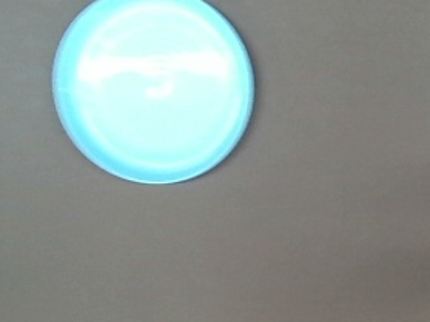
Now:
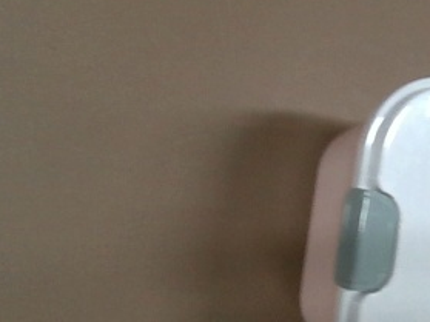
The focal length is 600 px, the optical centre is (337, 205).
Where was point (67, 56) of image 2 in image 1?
[427, 15]
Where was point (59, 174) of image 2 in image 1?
[420, 107]
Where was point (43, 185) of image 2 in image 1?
[409, 115]
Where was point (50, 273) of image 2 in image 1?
[412, 181]
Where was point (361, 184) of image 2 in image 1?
out of view
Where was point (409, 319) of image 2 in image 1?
out of view
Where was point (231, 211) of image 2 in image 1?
out of view
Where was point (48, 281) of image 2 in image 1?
[411, 187]
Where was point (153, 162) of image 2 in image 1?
out of view
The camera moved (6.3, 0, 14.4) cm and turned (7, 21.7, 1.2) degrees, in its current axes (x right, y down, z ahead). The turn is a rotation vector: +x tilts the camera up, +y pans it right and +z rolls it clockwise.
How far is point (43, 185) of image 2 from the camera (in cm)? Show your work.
In image 1: (409, 115)
Lens distortion: small
Corrected for the turn = (409, 115) rotated by (-7, -21.7, -1.2) degrees = (177, 189)
Shift in x = 177 − 43 = 134 px
Pixels from centre = 177 − 337 = -160 px
Depth = (focal length × move right − pixels from centre × move ahead) ÷ shift = (600 × 6.3 − (-160) × 14.4) ÷ 134 = (3780 − (-2304)) ÷ 134 = 6084 ÷ 134 = 45.4 cm
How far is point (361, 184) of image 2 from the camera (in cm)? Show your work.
In image 1: out of view, so can't triangulate
Estimated depth ≈ 38.8 cm
